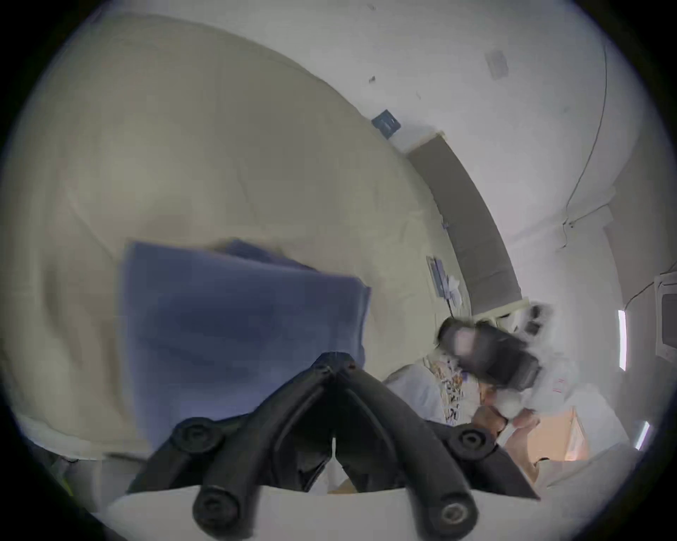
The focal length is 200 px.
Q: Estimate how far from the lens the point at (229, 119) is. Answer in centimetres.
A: 19.9 cm
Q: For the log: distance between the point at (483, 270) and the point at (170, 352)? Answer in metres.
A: 1.132 m
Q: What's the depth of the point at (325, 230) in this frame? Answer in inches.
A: 11.0 in
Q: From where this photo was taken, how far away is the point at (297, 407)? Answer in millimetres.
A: 64 mm
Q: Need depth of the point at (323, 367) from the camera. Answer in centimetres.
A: 8.8 cm
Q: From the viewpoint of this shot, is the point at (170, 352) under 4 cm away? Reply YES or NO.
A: NO
